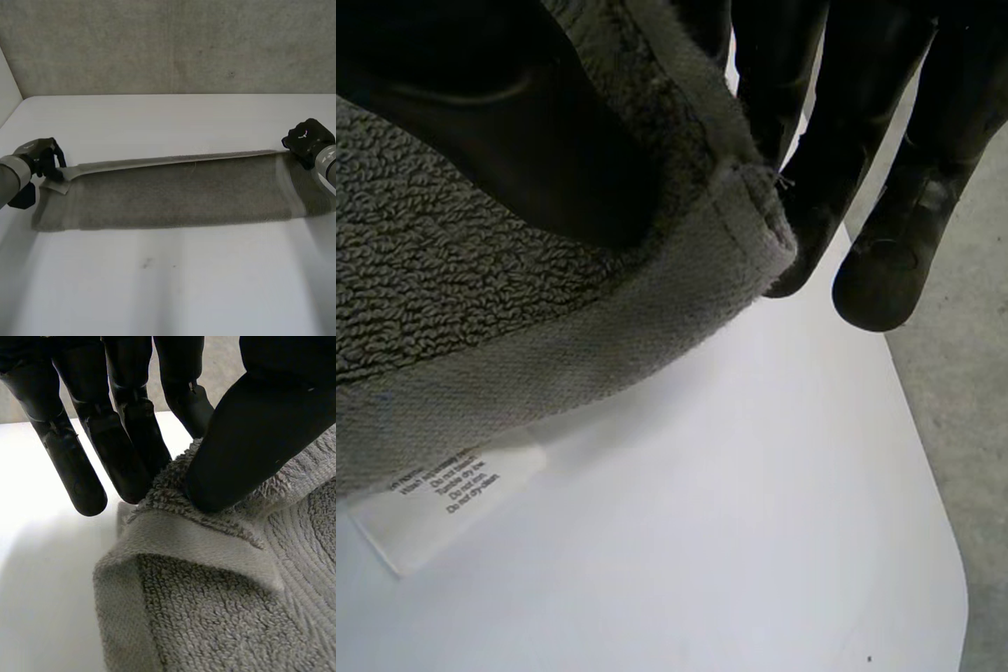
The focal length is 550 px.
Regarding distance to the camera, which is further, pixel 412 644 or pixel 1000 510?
pixel 1000 510

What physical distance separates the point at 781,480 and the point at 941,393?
27.2 cm

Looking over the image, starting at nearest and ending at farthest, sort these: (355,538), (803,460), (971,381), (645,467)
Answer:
(355,538), (645,467), (803,460), (971,381)

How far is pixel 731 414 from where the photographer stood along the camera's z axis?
25.8 cm

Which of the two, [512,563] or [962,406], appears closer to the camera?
[512,563]

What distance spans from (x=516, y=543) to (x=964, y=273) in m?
0.432

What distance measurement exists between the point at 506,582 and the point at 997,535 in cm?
47.1

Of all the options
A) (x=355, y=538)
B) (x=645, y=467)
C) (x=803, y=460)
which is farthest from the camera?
(x=803, y=460)

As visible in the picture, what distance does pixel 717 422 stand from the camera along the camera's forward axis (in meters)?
0.249

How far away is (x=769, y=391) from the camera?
0.294 m

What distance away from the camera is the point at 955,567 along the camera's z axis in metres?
0.482

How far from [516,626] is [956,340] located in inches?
17.10

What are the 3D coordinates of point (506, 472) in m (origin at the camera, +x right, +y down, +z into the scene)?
(-0.048, 0.039, 0.162)

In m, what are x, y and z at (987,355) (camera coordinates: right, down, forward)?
(0.270, 0.016, 0.455)

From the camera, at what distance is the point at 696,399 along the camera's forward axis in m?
0.241

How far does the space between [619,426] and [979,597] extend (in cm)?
46.1

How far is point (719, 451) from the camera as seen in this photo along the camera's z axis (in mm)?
245

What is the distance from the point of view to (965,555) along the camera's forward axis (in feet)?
1.598

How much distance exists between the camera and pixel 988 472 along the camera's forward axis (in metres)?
0.467

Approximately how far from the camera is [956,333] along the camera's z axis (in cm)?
46.7

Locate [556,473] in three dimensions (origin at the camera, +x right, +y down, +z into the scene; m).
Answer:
(-0.036, 0.043, 0.175)

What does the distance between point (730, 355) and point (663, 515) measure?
94mm

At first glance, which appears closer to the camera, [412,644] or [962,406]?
[412,644]
